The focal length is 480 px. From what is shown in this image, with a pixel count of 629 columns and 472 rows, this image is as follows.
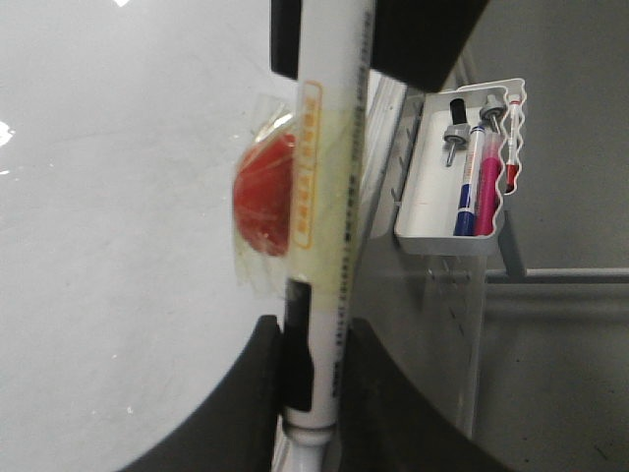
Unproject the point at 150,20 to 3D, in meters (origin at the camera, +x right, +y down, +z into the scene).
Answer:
(-0.095, -0.113, 0.283)

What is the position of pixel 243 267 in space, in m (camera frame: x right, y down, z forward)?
(-0.018, 0.013, 0.120)

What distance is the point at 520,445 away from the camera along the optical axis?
34.99 inches

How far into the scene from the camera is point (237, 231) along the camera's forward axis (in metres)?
0.112

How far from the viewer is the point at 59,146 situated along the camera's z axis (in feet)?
0.741

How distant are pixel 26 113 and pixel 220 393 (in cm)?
20.2

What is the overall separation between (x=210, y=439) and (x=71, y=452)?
13.8 centimetres

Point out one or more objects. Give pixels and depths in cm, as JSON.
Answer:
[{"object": "white marker", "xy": [330, 196], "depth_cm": 9.9}, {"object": "white tray", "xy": [432, 211], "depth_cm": 46.4}, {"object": "red disc", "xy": [264, 196], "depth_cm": 10.9}]

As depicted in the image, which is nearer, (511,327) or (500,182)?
(500,182)

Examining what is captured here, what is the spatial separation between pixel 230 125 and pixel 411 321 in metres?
0.290

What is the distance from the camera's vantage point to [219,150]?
0.259 metres

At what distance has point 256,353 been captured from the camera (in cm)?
9.5

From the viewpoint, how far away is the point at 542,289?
1.046m

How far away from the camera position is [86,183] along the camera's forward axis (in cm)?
22.3

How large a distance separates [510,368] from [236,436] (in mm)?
1029

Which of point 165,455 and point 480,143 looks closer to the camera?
point 165,455

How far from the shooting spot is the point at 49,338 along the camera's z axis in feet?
0.616

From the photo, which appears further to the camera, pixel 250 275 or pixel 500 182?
pixel 500 182
